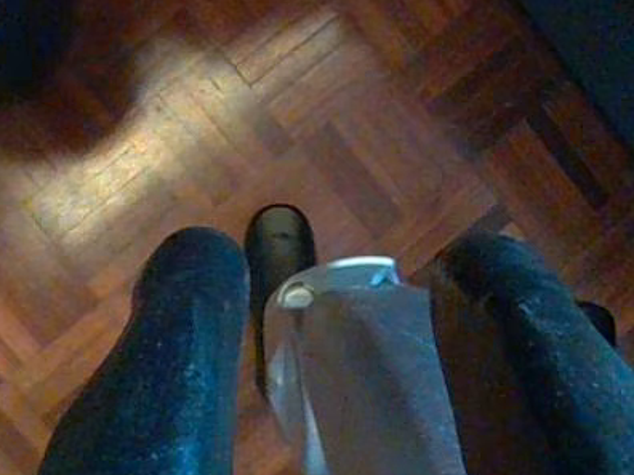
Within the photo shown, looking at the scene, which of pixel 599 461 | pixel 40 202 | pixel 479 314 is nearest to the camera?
pixel 599 461

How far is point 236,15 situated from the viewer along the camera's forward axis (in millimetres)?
636

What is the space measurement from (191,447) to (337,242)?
60.2cm

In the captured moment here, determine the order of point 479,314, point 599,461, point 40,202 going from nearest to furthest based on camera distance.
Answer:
point 599,461 → point 479,314 → point 40,202

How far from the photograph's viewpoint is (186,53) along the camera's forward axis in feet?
2.08

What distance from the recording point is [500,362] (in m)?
0.08

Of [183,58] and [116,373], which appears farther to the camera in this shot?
[183,58]

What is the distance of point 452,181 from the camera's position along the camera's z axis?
26.31 inches

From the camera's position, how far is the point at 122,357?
68 mm

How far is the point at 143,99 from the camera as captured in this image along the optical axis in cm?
63.2

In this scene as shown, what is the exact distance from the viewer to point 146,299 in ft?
0.26

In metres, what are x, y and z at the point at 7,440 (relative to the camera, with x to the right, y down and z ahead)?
(-0.313, 0.205, 0.640)

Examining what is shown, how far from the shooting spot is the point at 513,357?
0.238ft

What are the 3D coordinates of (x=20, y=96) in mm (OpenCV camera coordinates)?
(-291, -138, 618)

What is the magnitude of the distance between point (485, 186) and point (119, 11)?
40.7 centimetres

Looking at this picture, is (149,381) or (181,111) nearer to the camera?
(149,381)

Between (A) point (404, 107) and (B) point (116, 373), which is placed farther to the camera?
(A) point (404, 107)

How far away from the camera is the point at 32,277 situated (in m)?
0.63

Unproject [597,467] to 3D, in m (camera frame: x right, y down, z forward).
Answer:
(0.025, 0.021, 0.060)

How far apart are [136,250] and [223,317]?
0.59 metres

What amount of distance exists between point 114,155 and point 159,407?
0.61 metres

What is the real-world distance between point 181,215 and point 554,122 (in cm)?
39.4
